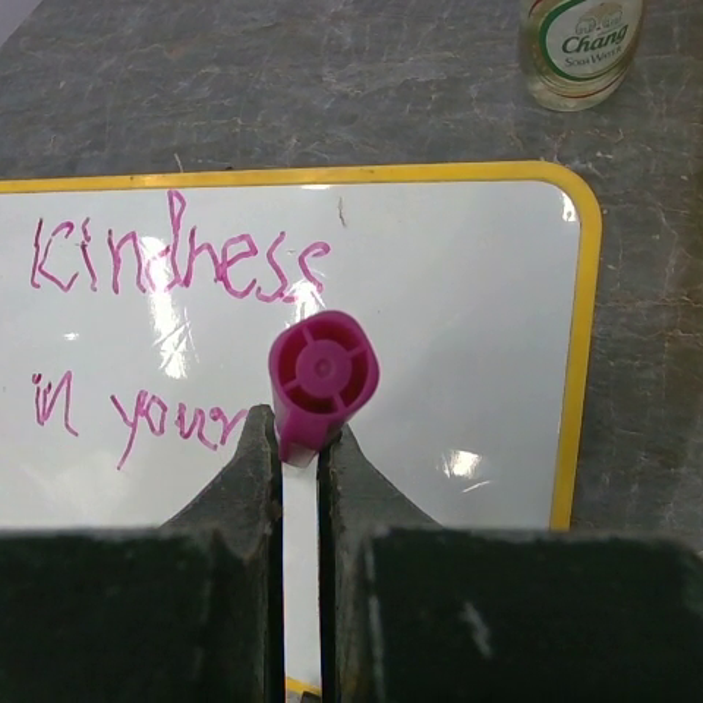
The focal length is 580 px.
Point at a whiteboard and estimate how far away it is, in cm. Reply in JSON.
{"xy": [135, 296], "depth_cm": 24.4}
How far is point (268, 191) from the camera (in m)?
0.212
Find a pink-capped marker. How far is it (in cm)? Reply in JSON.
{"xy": [321, 359], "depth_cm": 7.1}
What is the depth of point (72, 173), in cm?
49.2
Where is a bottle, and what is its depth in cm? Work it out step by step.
Pixel: (579, 44)
Opposite edges: (520, 55), (631, 55)
Size in the image = 631 - 520 = 111 px
Real size ≈ 6.0 cm
Depth = focal length · real size / size in the image = 580 · 6.0 / 111 = 31.4 cm
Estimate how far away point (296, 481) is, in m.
0.226
